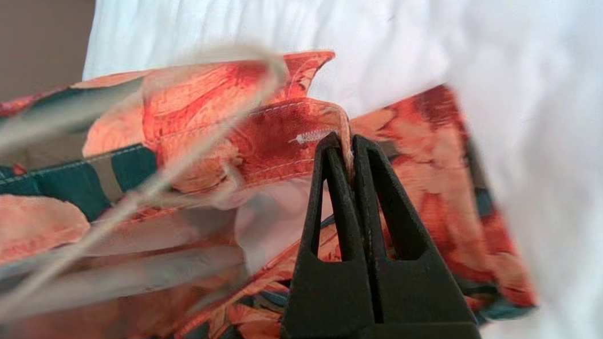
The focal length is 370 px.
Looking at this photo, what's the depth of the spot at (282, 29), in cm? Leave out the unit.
34.1
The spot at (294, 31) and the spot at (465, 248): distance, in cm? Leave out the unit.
23.0
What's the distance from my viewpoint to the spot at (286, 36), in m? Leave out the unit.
0.338
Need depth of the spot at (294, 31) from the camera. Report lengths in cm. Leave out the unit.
33.0
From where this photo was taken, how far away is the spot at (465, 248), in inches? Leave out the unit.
8.7
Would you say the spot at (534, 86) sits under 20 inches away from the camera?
yes
